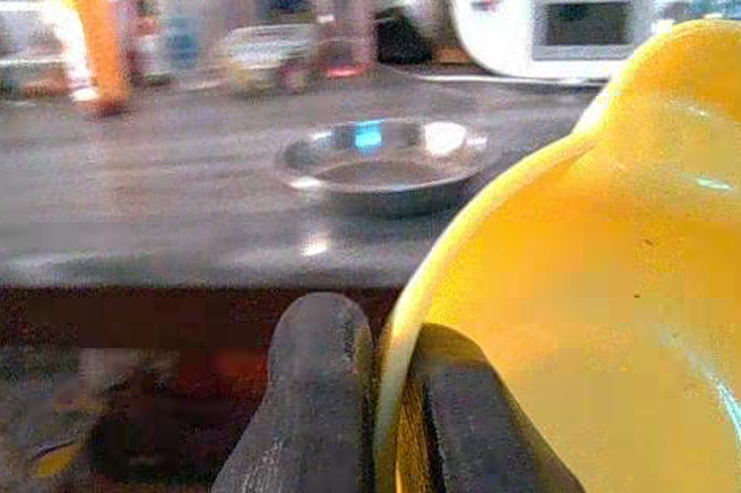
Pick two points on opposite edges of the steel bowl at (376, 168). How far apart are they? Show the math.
True size ~ 13.8 cm
Edge pixels: (278, 168), (481, 168)
Apparent size = 481 - 278 = 203 px
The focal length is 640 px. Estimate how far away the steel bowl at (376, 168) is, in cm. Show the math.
Depth = focal length * true size / apparent size = 640 * 13.8 / 203 = 43.5 cm
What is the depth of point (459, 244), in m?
0.09
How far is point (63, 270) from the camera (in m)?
0.40
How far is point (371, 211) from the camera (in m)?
0.42
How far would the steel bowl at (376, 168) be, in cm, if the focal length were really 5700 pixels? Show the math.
Depth = focal length * true size / apparent size = 5700 * 13.8 / 203 = 387.5 cm
